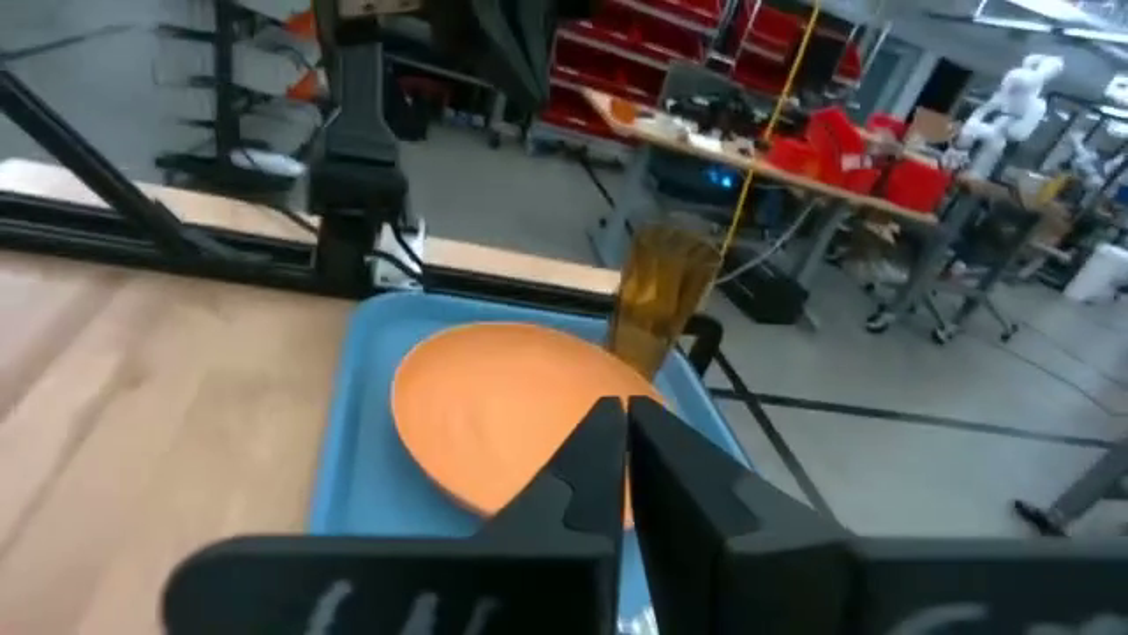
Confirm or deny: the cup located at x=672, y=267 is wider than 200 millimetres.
no
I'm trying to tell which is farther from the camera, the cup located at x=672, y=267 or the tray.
cup
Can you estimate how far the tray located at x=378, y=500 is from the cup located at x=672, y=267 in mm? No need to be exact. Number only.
308
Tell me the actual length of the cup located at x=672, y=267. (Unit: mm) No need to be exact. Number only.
142
